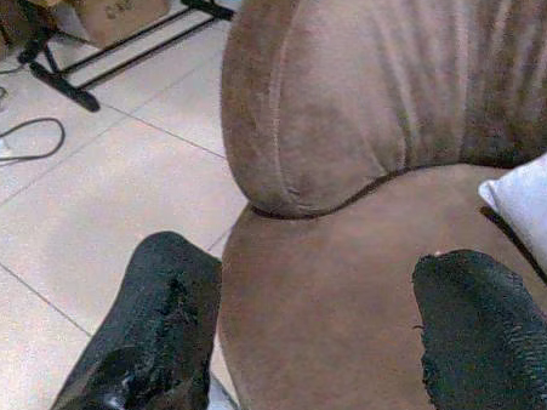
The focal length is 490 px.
### For this photo, is the point at 27,266 or the point at 275,18 closer to the camera?
point at 275,18

### For this photo, is the point at 374,246 or the point at 524,330 closer to the camera?
point at 524,330

### What's the depth of the point at 432,204 in this frame (m)? Digits only.
0.622

### Is distance camera to the point at 490,33 smaller than 0.23 m? True or false?
false

